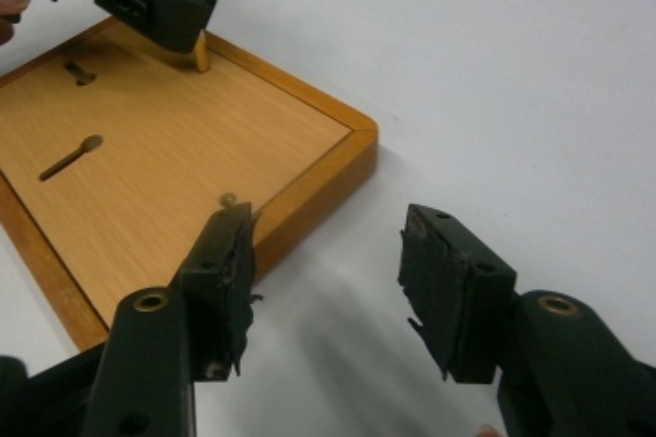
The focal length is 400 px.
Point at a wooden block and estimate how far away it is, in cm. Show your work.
Position in the image: (232, 130)
Endpoints: (14, 241), (301, 83)
Apparent size = sqrt((301 - 14)^2 + (241 - 83)^2) = 328 px
True size ≈ 12.0 cm
Depth = focal length * true size / apparent size = 400 * 12.0 / 328 = 14.6 cm
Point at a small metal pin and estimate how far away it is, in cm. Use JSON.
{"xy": [92, 141], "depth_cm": 15.8}
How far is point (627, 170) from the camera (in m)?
0.14
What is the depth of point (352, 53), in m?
0.20
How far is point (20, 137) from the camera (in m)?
0.17
